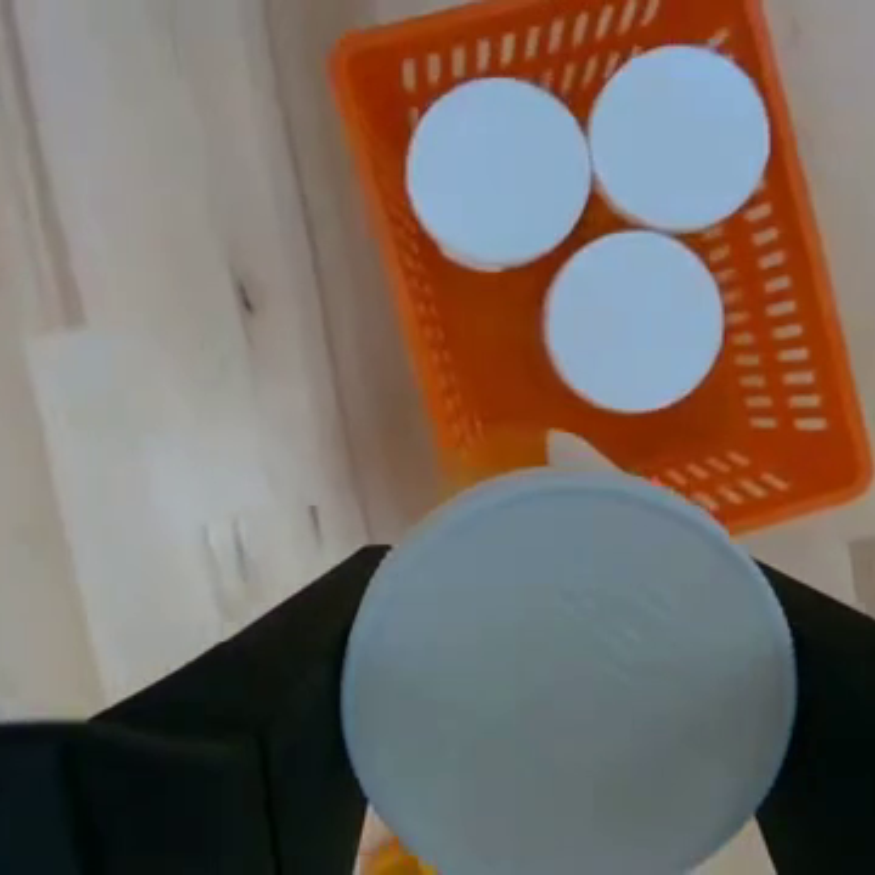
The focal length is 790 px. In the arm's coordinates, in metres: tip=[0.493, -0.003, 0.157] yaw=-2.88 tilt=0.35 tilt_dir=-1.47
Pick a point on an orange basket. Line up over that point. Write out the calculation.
Orange basket: at (754, 448)
Where the gripper would land: (555, 583)
Gap right in the picture: about 0.085 m
Gap up in the picture: about 0.017 m
Picture right, in the arm's axes = (cos(yaw), sin(yaw)) = (cos(-2.88), sin(-2.88)) = (-0.966, -0.259)
Picture up, in the arm's axes = (-sin(yaw), cos(yaw)) = (0.259, -0.966)
Move = gap right * picture right + gap up * picture up = 0.085 * (-0.966, -0.259) + 0.017 * (0.259, -0.966) = (-0.078, -0.038) m
New position = tip + move = (0.493, -0.003) + (-0.078, -0.038) = (0.415, -0.041) m
Length of the move = sqrt((-0.078)^2 + (-0.038)^2) = 0.087 m
Already lined up (within 0.02 m)? 0.087 >= 0.02, so no
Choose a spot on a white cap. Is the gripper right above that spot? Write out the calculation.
White cap: at (679, 117)
Where the gripper would land: (555, 583)
Gap right in the picture: about 0.043 m
Gap up in the picture: about 0.099 m
Picture right, in the arm's axes = (cos(yaw), sin(yaw)) = (cos(-2.88), sin(-2.88)) = (-0.966, -0.259)
Picture up, in the arm's axes = (-sin(yaw), cos(yaw)) = (0.259, -0.966)
Move = gap right * picture right + gap up * picture up = 0.043 * (-0.966, -0.259) + 0.099 * (0.259, -0.966) = (-0.016, -0.107) m
New position = tip + move = (0.493, -0.003) + (-0.016, -0.107) = (0.477, -0.110) m
Length of the move = sqrt((-0.016)^2 + (-0.107)^2) = 0.108 m
Lined up (within 0.02 m)? 0.108 >= 0.02, so no
